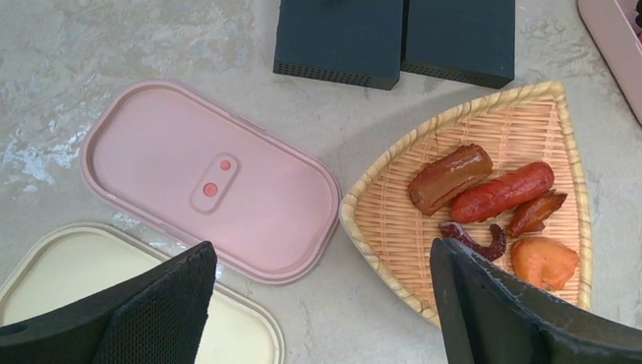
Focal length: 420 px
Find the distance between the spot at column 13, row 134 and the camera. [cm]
The camera is 31.2 centimeters from the spot at column 13, row 134.
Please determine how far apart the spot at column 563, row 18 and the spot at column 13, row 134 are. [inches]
Around 19.0 inches.
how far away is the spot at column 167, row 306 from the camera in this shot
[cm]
Estimated at 10.6 centimeters.
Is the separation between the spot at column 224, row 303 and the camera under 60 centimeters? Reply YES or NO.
YES
